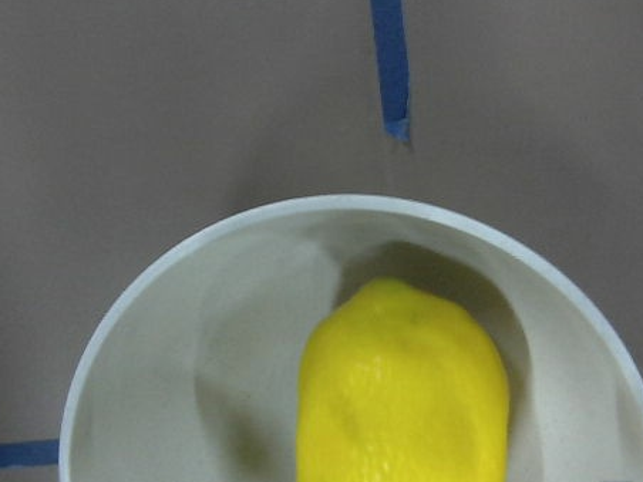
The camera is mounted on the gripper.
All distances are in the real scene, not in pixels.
pixel 509,20 to pixel 280,152 straight line: 8.4 centimetres
nearest to cam (pixel 423,462|pixel 280,152): pixel 423,462
nearest pick (pixel 410,459, pixel 209,441): pixel 410,459
pixel 20,422 compared to pixel 509,20, nearer: pixel 509,20
estimated depth of pixel 329,51: 21.8 centimetres
